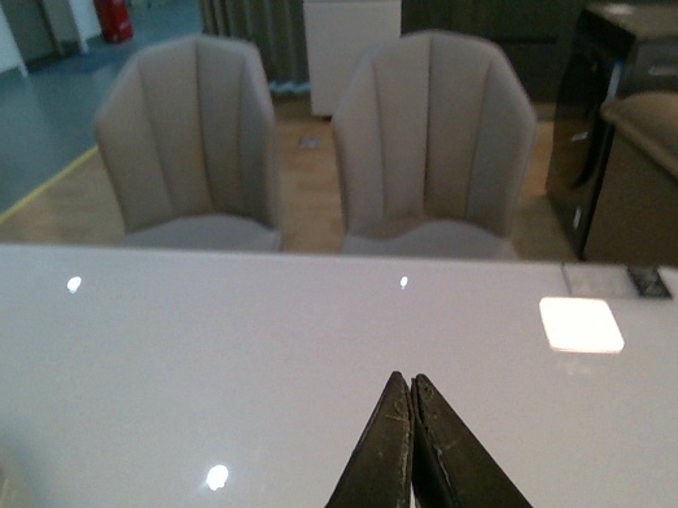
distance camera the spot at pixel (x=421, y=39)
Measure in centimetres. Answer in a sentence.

The range from the camera to the spot at pixel (x=421, y=39) is 119.8 centimetres.

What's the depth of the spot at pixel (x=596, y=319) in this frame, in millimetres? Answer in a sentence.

The spot at pixel (x=596, y=319) has a depth from the camera of 646 millimetres.

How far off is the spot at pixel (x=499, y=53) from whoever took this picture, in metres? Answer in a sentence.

The distance from the camera to the spot at pixel (x=499, y=53) is 1.174 metres.

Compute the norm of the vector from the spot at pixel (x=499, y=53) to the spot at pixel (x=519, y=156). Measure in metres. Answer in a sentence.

The direct distance between the spot at pixel (x=499, y=53) and the spot at pixel (x=519, y=156) works out to 0.236 metres.

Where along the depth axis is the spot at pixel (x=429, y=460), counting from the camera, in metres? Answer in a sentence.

The spot at pixel (x=429, y=460) sits 0.078 metres from the camera.

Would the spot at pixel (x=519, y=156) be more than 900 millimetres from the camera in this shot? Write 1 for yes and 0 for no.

1

